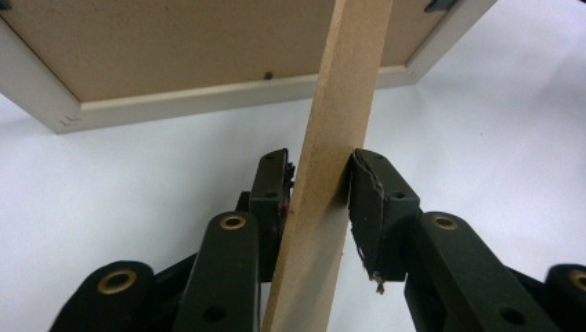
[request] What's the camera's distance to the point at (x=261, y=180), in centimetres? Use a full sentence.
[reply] Measured from the camera, the point at (x=261, y=180) is 8.6 centimetres away.
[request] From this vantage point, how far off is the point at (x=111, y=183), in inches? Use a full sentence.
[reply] The point at (x=111, y=183) is at a depth of 6.5 inches.
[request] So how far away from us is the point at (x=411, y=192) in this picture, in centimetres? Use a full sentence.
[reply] In this image, the depth of the point at (x=411, y=192) is roughly 7.6 centimetres.
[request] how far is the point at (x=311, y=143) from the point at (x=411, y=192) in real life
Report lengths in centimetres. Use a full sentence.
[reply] Measured point to point, the point at (x=411, y=192) and the point at (x=311, y=143) are 2.9 centimetres apart.
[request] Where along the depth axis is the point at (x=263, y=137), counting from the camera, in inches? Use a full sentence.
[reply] The z-distance from the camera to the point at (x=263, y=137) is 7.6 inches.
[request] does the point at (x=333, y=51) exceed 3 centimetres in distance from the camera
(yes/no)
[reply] yes
